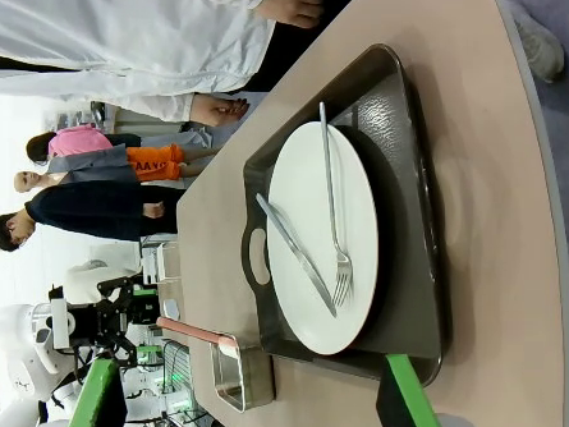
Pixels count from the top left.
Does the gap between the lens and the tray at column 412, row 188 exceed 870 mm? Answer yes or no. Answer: no
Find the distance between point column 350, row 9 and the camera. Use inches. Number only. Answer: 18.4
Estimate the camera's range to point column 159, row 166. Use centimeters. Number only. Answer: 310.9
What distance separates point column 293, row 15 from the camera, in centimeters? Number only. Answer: 69.3
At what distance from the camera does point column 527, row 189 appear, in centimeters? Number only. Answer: 28.4
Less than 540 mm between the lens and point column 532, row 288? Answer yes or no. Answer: yes
